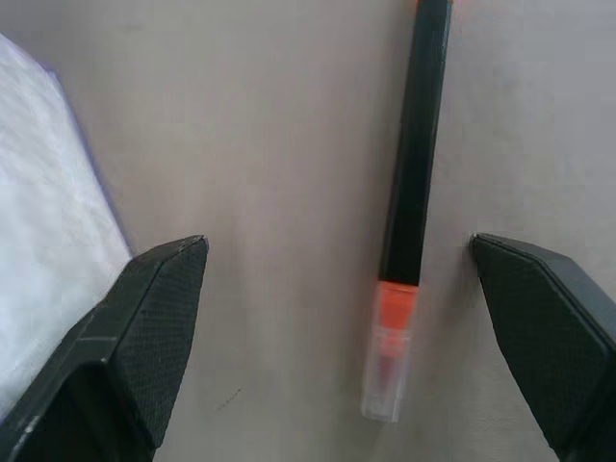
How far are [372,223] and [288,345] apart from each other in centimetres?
4.1

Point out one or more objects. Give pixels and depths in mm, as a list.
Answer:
- pen (411,184): 100 mm

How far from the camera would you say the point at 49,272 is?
7.8 cm

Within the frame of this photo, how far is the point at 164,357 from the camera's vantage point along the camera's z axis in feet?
0.230

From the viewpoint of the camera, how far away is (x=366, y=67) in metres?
0.106

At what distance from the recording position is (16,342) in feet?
0.215

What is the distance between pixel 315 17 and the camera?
0.110m

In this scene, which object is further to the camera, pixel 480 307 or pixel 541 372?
pixel 480 307

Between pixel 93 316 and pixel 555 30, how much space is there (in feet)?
0.432

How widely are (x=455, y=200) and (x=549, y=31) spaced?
54 millimetres

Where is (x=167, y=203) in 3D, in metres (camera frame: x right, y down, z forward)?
(-0.041, -0.010, 0.111)

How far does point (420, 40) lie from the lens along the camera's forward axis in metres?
0.102

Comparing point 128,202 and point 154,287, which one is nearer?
point 154,287

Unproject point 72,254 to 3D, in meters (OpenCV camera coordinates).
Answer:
(-0.055, 0.004, 0.090)

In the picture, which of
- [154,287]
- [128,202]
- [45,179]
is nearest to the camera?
[154,287]

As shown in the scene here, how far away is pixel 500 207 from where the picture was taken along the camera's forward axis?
0.100m

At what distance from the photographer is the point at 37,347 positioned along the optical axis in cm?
6.6

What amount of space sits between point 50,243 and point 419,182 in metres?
0.088
